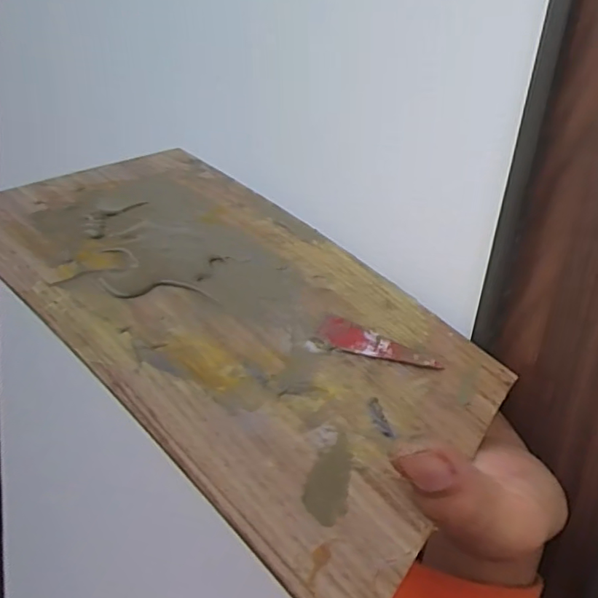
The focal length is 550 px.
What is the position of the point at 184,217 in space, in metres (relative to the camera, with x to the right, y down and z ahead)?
(-0.060, -0.043, 0.287)

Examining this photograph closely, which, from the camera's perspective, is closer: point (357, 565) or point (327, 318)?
point (357, 565)

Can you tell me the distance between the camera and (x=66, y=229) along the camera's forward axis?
0.250 metres

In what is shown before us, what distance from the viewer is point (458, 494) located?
0.607 ft

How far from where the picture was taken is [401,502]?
0.199 meters

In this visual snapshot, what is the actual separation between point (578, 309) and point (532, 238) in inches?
1.51

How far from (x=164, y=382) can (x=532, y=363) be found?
0.583 ft

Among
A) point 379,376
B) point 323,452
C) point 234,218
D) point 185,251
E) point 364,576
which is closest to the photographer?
point 364,576

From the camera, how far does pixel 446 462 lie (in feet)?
0.588

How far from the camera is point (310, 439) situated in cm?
20.6

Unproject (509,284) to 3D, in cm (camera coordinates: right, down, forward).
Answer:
(10.2, -0.7, 27.6)

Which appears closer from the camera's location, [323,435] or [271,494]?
[271,494]

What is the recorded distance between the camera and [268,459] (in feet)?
0.634

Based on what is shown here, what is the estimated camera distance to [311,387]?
22.3 cm

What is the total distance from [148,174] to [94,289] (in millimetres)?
110

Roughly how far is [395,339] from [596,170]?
0.113 meters

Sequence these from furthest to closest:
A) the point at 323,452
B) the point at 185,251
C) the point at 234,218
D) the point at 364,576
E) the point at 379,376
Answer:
the point at 234,218 > the point at 185,251 > the point at 379,376 > the point at 323,452 > the point at 364,576

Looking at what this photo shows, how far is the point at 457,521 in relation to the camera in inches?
7.41

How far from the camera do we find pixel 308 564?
0.173 m

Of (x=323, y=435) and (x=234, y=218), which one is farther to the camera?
(x=234, y=218)

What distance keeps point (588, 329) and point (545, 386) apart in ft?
0.112

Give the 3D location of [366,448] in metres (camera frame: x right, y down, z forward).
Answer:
(0.025, 0.056, 0.210)

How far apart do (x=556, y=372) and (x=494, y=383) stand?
35mm
